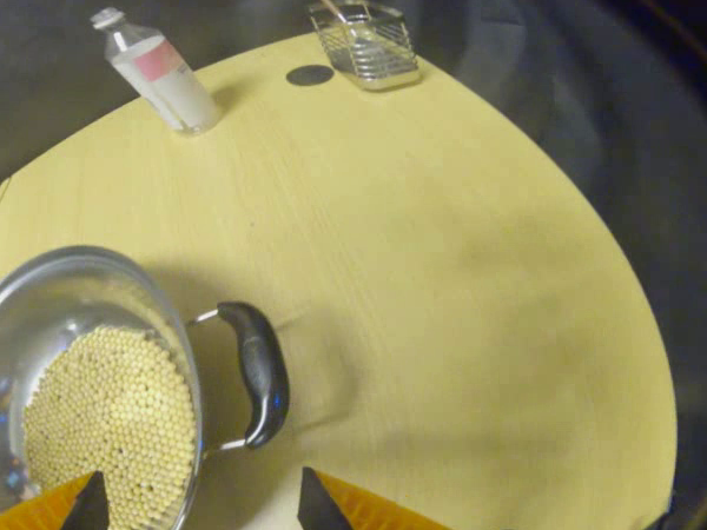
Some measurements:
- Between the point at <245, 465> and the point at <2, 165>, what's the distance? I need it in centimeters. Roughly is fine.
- ~66 cm
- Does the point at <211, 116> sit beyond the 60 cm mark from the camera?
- No
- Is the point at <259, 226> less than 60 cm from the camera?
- Yes
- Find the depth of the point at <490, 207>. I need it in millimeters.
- Roughly 293 mm.
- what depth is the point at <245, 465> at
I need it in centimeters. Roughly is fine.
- The point at <245, 465> sits about 20 cm away.
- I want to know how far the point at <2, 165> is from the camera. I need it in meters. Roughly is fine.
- It's roughly 0.41 m from the lens.
